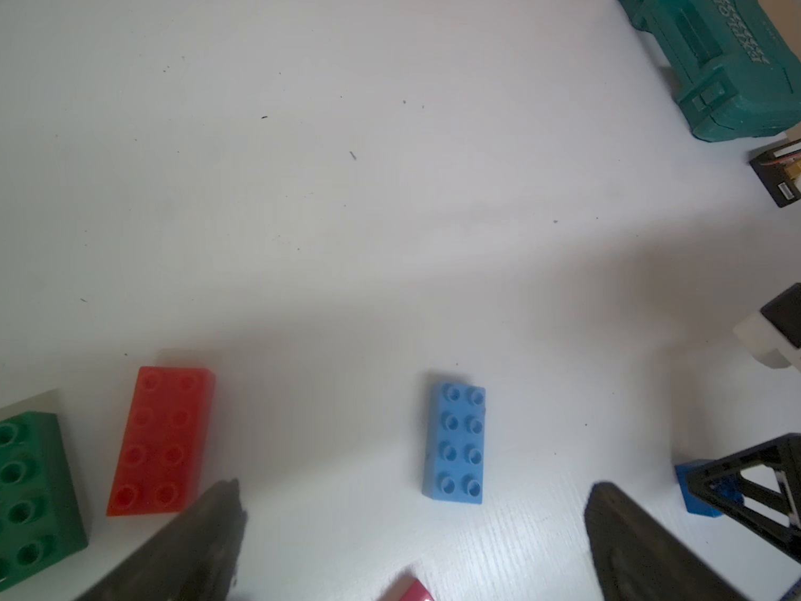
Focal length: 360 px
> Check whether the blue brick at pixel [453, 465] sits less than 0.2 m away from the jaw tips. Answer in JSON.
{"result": true}
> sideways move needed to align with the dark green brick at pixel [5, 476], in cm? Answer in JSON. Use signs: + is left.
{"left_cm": 17.8}
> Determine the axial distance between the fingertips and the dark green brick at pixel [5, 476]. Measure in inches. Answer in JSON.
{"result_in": 1.7}
